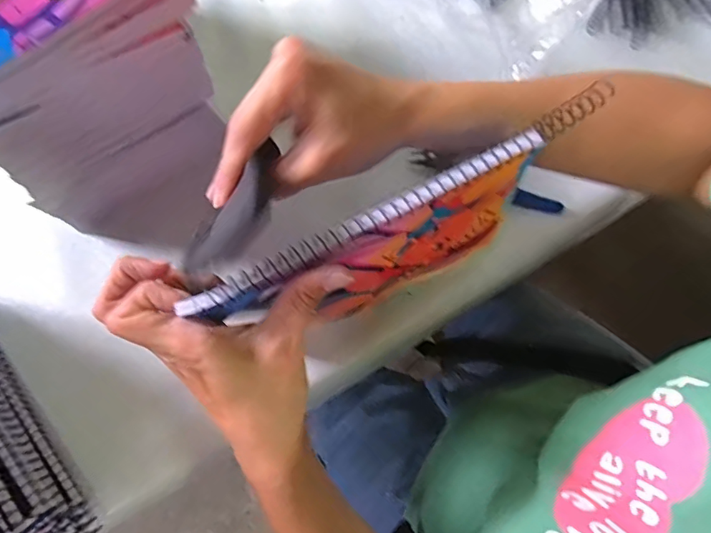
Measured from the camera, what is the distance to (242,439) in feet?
0.81

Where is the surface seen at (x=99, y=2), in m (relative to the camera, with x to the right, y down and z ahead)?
(-0.135, -0.139, 0.250)

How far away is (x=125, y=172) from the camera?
39.0cm

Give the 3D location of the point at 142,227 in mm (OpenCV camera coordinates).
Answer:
(-178, -32, 398)

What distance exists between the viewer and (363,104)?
0.25m

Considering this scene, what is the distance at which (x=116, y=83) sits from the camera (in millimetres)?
302

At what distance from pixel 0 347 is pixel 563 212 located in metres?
0.44

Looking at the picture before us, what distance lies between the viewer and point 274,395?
0.789 feet

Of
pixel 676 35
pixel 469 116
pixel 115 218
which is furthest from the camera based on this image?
pixel 676 35

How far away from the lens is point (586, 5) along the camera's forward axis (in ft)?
1.34

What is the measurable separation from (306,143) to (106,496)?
0.27m

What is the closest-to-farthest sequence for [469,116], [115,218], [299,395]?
[299,395] → [469,116] → [115,218]

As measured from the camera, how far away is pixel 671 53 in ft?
1.54

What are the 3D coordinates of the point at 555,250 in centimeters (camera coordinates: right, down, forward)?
(16.6, -1.3, 43.2)

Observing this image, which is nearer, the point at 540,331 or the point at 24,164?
the point at 24,164

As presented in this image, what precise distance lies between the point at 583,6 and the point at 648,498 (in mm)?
357

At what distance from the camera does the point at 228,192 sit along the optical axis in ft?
0.85

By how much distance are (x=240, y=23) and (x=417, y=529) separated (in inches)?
18.72

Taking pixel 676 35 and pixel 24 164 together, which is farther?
pixel 676 35

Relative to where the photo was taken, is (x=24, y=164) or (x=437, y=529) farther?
(x=437, y=529)

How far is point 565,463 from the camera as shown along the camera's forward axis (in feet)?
1.02

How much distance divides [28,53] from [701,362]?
15.01 inches

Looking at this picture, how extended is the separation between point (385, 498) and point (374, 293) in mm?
235
